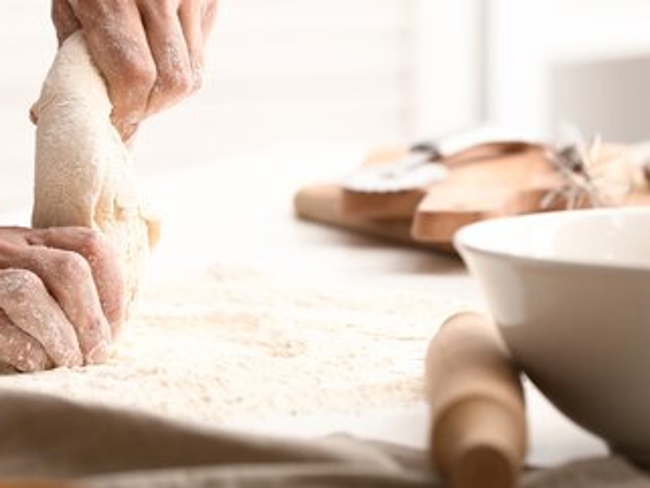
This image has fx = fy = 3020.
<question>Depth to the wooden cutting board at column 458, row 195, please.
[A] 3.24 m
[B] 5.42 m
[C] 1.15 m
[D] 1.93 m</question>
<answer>D</answer>
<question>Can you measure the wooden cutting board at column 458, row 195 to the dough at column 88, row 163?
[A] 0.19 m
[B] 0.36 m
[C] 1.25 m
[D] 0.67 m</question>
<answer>B</answer>
